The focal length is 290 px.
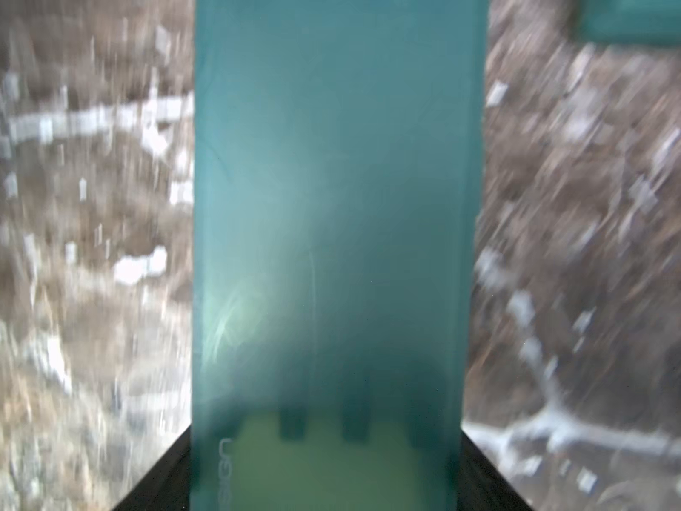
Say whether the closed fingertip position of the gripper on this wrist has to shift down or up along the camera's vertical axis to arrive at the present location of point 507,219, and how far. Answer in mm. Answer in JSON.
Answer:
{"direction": "up", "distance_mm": 68}

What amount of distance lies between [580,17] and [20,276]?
1.052ft

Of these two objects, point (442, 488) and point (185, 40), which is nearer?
point (442, 488)

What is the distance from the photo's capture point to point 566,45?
0.494 feet

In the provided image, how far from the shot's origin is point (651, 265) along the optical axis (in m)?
0.143

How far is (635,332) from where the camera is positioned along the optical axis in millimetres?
140

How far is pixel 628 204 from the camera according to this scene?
0.145 metres

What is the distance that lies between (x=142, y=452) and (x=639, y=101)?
0.961 feet

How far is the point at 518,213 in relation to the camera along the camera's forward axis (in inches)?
5.72

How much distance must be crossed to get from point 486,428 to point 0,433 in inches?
10.03

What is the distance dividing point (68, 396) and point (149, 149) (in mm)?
132

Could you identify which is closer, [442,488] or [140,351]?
[442,488]

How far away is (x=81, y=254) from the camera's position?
5.80 inches

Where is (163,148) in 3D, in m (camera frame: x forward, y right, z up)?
(0.151, -0.098, 0.055)

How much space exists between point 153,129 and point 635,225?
0.246 m

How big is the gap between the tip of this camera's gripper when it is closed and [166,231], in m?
0.120

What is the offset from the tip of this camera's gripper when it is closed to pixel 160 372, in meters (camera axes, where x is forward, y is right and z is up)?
(0.048, -0.087, -0.005)

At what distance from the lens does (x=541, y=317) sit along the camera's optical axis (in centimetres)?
14.1

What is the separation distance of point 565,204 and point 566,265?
0.027m

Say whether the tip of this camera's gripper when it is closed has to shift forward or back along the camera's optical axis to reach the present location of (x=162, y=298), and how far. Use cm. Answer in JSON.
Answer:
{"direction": "forward", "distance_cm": 5.0}

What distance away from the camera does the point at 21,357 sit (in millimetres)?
143

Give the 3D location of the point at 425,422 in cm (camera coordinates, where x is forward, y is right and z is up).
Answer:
(6.2, 1.8, -3.3)

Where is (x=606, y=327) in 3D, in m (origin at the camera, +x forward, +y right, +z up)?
(0.141, 0.121, -0.031)

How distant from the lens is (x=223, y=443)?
5.8 cm

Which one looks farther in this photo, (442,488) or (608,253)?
(608,253)
